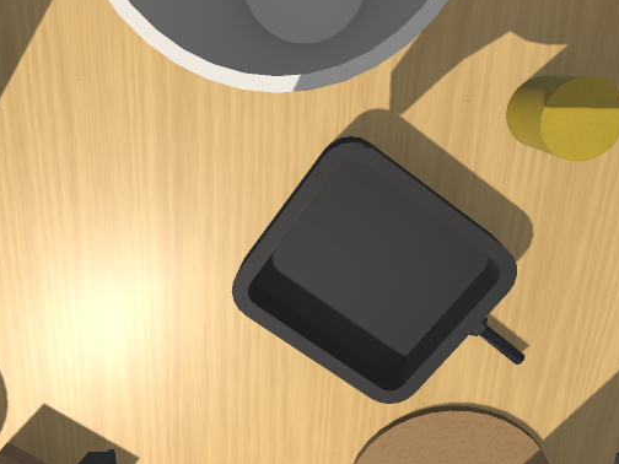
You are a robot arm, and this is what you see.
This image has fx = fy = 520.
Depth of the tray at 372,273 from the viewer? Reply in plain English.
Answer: Looks like 226mm.
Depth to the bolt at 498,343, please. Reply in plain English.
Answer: 229mm from the camera.
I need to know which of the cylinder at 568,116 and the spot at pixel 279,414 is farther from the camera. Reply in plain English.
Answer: Probably the spot at pixel 279,414.
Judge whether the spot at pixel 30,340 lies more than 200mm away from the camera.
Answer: yes
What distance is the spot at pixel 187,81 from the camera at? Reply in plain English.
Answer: I'd say 208mm.
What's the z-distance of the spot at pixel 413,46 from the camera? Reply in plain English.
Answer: Roughly 201mm from the viewpoint.
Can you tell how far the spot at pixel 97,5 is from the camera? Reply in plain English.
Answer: Roughly 201mm from the viewpoint.
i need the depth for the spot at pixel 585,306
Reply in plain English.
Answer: 230mm or so.
